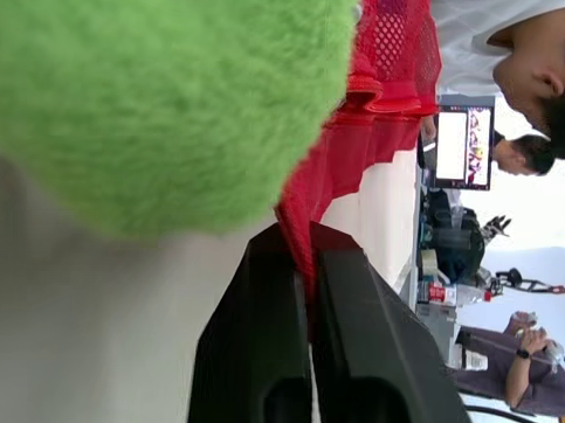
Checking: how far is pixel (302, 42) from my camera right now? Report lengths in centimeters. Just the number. 6.1
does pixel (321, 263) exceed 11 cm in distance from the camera No.
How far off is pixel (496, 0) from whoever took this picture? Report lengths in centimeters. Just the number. 84.7
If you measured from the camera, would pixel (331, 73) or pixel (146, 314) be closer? pixel (331, 73)
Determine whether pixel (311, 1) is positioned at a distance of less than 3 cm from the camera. No.
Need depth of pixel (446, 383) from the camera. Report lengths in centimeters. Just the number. 6.2
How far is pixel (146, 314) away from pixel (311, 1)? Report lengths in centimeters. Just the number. 7.4
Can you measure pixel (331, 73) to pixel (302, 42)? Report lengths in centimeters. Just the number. 0.7
